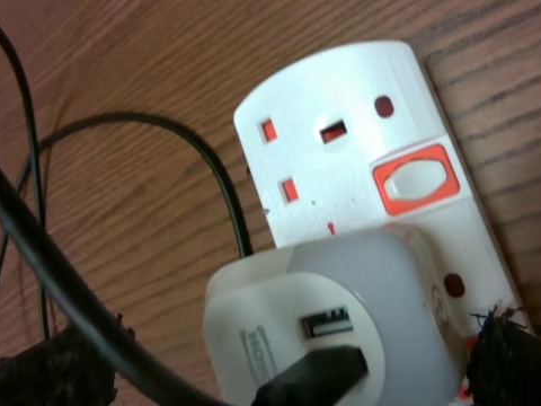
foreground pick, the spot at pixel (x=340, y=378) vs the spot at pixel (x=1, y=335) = the spot at pixel (x=340, y=378)
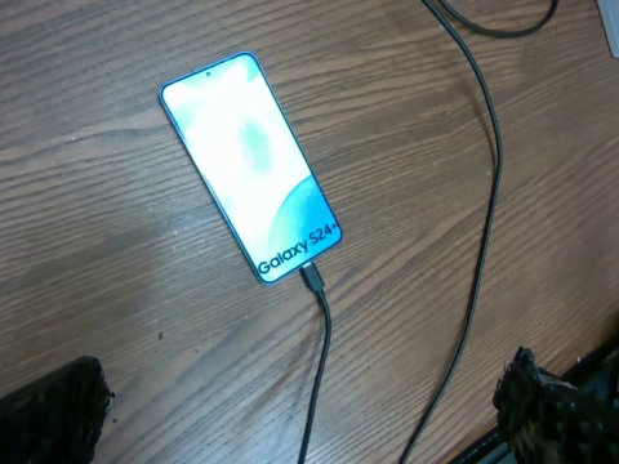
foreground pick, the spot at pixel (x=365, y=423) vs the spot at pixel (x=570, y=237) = the spot at pixel (x=365, y=423)
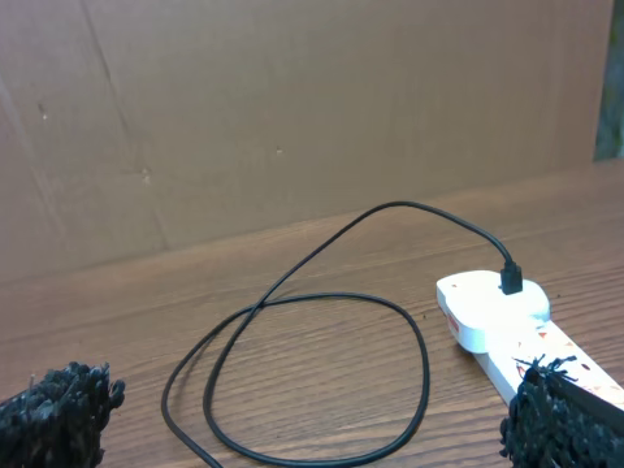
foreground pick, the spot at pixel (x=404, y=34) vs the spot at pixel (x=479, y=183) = the spot at pixel (x=404, y=34)
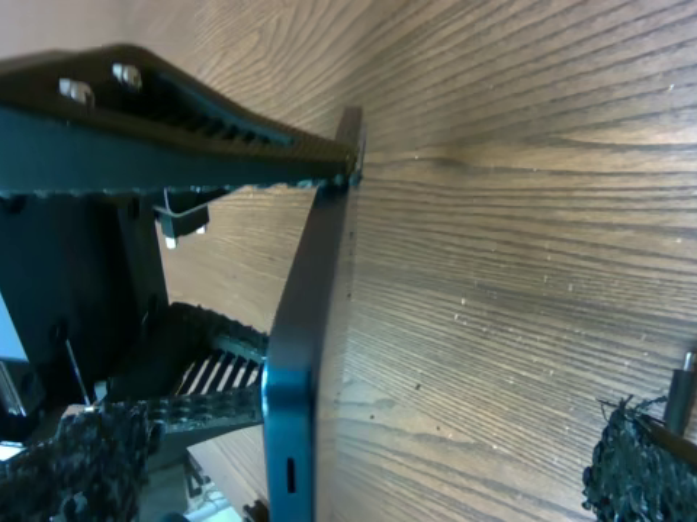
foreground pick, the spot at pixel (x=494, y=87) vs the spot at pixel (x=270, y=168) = the spot at pixel (x=270, y=168)
